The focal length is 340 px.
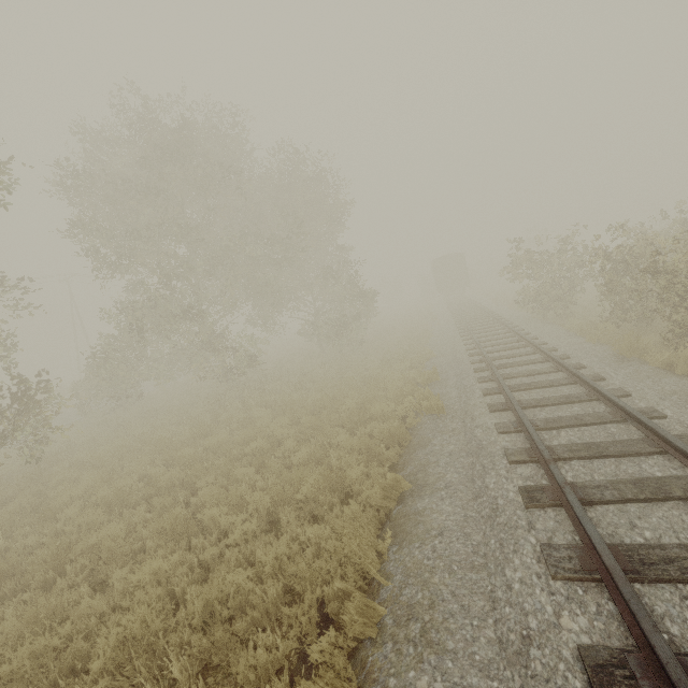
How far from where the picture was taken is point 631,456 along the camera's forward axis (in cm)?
470

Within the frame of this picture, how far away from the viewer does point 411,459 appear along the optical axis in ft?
21.4

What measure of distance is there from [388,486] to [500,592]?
2.51 meters

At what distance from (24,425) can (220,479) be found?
23.5 feet

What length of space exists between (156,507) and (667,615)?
326 inches

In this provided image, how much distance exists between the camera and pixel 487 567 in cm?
369

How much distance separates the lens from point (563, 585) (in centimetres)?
314

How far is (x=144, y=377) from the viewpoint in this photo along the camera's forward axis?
15570 mm

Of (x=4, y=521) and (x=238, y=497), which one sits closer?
(x=238, y=497)

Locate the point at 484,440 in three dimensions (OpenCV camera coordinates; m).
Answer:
(2.50, 1.72, 6.14)

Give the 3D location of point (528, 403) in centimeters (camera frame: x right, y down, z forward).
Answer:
(377, 122, 703)

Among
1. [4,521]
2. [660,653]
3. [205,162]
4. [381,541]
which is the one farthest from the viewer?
[205,162]

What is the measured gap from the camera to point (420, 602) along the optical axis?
11.4 ft

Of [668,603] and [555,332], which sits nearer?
[668,603]

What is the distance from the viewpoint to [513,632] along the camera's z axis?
2.93 m

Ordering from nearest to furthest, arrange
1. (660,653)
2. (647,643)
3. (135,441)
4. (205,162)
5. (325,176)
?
(660,653)
(647,643)
(135,441)
(205,162)
(325,176)

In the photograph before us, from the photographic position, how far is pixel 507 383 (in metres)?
8.62

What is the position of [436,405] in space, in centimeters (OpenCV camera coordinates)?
(218, 145, 807)

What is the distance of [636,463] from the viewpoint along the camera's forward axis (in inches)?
179

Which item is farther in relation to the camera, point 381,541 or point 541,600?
point 381,541

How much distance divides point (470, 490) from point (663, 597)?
2.33 m

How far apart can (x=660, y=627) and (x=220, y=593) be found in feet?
14.5
